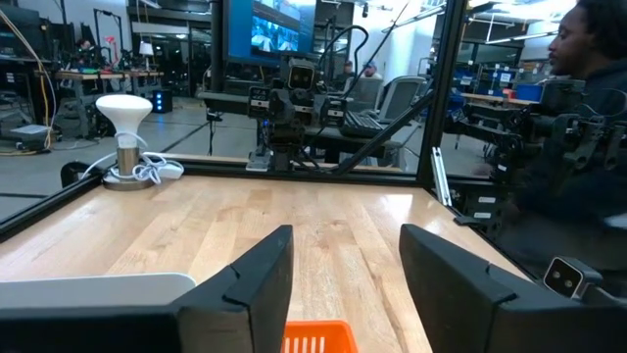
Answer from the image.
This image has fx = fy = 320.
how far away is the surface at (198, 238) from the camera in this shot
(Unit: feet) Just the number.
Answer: 1.6
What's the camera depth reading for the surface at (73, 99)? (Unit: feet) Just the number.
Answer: 12.8
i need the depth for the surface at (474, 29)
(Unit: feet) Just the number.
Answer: 15.2
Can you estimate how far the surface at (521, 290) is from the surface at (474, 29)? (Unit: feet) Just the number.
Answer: 18.3
